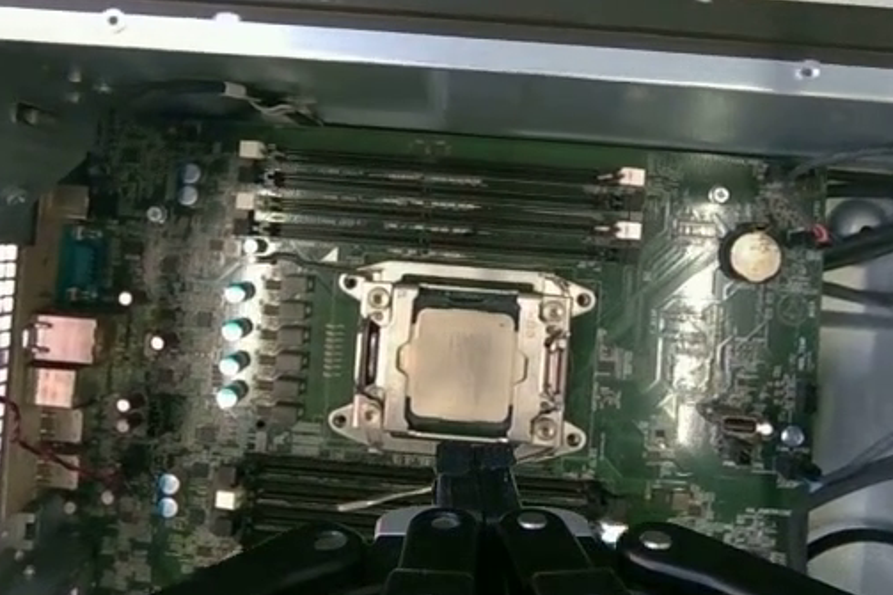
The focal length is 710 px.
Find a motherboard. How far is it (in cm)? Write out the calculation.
Position in the image: (318, 302)
Edges: (74, 367), (814, 375)
Apparent size = √((814 - 74)² + (375 - 367)²) = 740 px
True size ≈ 29.0 cm
Depth = focal length · true size / apparent size = 710 · 29.0 / 740 = 27.8 cm
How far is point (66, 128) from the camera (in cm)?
22.8
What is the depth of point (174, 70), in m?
0.218
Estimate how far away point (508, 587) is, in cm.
10.7
